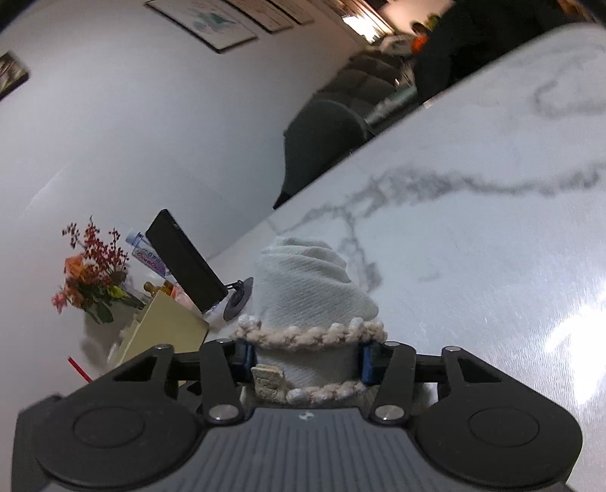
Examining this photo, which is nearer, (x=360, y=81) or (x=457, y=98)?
(x=457, y=98)

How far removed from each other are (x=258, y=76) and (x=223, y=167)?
0.78 meters

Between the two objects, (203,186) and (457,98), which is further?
(203,186)

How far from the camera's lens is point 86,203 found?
69.9 centimetres

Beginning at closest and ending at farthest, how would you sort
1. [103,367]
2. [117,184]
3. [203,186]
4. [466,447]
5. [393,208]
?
[466,447], [393,208], [103,367], [117,184], [203,186]

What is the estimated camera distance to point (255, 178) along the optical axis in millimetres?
1201

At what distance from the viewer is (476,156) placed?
22.1 cm

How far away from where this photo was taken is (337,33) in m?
2.51

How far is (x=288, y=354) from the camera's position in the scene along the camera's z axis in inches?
3.70

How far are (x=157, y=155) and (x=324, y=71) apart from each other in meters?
1.70

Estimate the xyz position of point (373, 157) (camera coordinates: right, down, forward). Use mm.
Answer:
(105, -163, 409)

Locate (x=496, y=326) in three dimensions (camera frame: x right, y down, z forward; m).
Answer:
(0.105, 0.035, 0.127)

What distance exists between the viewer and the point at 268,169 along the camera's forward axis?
49.59 inches

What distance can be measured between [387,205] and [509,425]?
27.4 cm

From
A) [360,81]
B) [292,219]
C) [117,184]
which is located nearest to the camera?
[292,219]

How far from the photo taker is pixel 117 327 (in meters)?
0.65

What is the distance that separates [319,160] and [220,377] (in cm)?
118.8

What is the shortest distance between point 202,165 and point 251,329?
1.10 metres

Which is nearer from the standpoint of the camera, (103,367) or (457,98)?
(457,98)

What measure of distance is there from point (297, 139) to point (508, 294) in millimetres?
1166

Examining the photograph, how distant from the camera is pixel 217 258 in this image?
2.771 feet

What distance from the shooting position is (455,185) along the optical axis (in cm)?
22.4

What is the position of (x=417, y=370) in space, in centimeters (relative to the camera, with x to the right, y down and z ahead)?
(3.8, 3.7, 8.5)
